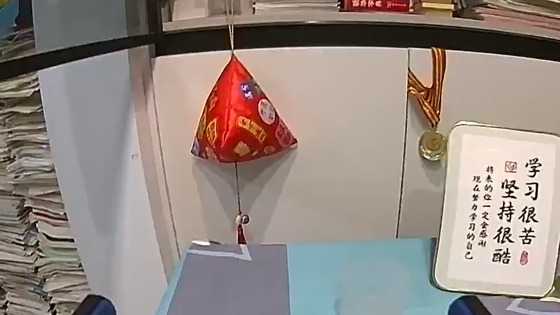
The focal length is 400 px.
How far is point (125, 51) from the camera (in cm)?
67.4
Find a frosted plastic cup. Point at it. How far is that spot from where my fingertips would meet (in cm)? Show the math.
Where the fingertips would meet: at (286, 288), depth ≈ 13.1 cm
Frosted plastic cup: at (372, 287), depth ≈ 41.9 cm
Ahead = object depth - fingertip depth = 41.9 - 13.1 = 28.8 cm
Right of the fingertips ≈ 9.4 cm
Down from the fingertips ≈ 7.7 cm
Straight-line distance = √(ahead² + right² + down²) = √(28.8² + 9.4² + 7.7²) = 31.3 cm
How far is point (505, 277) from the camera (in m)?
0.494
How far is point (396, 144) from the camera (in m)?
0.800
